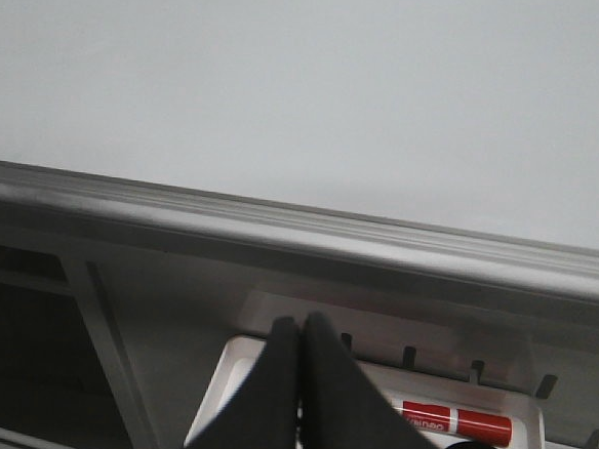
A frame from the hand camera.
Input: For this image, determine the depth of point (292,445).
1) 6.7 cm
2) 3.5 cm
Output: 1
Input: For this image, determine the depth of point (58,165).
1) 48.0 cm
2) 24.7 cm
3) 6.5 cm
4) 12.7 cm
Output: 2
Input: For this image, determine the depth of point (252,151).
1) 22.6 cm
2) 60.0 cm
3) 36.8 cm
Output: 1
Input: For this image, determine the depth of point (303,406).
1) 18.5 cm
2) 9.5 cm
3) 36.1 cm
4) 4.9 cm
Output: 2
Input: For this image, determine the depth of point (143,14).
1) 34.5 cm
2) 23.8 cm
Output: 2
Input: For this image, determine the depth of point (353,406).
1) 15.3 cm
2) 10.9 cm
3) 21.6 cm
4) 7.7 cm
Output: 4
